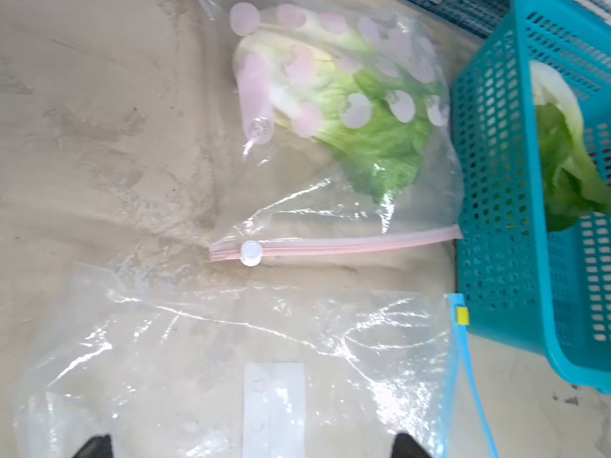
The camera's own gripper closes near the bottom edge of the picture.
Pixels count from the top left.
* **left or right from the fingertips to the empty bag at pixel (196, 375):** left
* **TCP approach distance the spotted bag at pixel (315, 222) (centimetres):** 21.8
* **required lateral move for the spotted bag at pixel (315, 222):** right
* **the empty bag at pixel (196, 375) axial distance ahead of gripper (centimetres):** 14.3
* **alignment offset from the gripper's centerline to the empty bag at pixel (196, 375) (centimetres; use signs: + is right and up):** (-4.1, -12.4)
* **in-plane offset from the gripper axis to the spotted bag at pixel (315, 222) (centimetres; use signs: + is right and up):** (5.1, -4.3)
